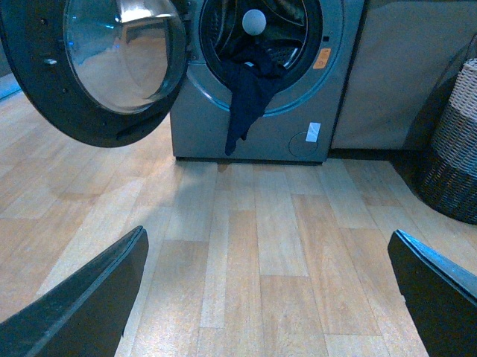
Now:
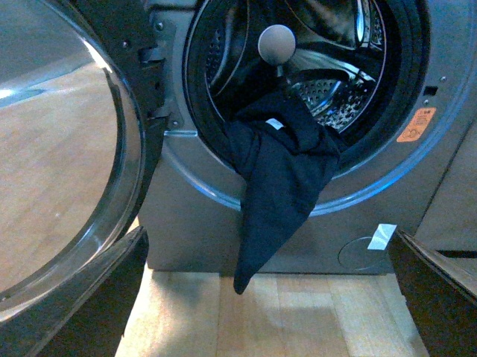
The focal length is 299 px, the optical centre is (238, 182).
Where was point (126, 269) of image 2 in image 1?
on the gripper
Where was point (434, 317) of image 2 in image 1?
on the gripper
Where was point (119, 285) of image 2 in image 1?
on the gripper
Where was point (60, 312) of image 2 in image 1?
on the gripper
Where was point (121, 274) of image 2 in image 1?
on the gripper
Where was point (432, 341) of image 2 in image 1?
on the gripper
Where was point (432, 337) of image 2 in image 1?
on the gripper
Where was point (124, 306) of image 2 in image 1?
on the gripper
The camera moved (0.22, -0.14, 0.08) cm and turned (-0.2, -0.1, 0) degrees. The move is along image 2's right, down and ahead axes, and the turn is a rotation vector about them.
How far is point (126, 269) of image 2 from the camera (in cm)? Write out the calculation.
In image 1: it moves with the camera, so can't triangulate
Estimated depth: about 8.2 cm
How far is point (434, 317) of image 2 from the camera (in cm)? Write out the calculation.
In image 1: it moves with the camera, so can't triangulate
Estimated depth: about 7.9 cm
